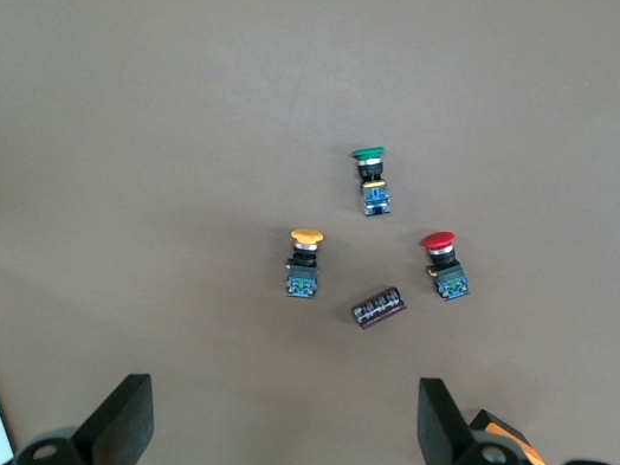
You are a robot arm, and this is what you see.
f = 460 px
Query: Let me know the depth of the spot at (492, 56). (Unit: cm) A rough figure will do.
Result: 53 centimetres
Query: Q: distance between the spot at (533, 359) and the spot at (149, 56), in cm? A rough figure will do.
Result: 61 centimetres
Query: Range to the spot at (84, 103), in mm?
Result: 552 millimetres
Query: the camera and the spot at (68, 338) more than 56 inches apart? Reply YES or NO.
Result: NO
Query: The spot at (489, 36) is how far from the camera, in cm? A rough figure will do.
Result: 53 centimetres
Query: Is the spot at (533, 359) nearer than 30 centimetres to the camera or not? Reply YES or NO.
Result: NO
